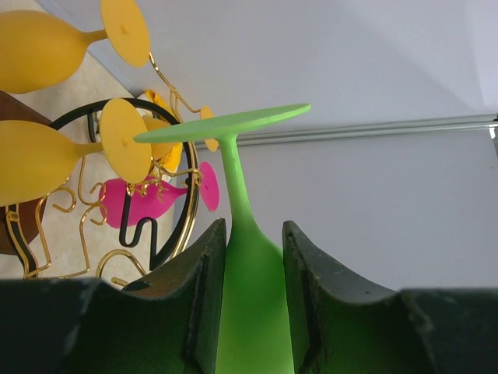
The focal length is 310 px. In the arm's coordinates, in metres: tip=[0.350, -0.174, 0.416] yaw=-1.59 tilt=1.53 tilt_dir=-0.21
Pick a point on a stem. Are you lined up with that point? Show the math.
Stem: pixel (241, 209)
Spot straight below the gripper: left of the picture
Gap right in the picture ≈ -0.019 m, after correcting for the viewing angle (in raw pixels, the point is right of the landing spot)
Gap up in the picture ≈ 0.001 m
Picture right, in the arm's axes = (cos(yaw), sin(yaw)) = (cos(-1.59), sin(-1.59)) = (-0.019, -1.000)
Picture up, in the arm's axes = (-sin(yaw), cos(yaw)) = (1.000, -0.019)
Move = gap right × picture right + gap up × picture up = -0.019 × (-0.019, -1.000) + 0.001 × (1.000, -0.019) = (0.001, 0.019) m
Target = tip + move = (0.350, -0.174) + (0.001, 0.019) = (0.351, -0.155) m
Distance to move = √(0.001² + 0.019²) = 0.019 m
Lined up (within 0.02 m)? 0.019 < 0.02, so yes
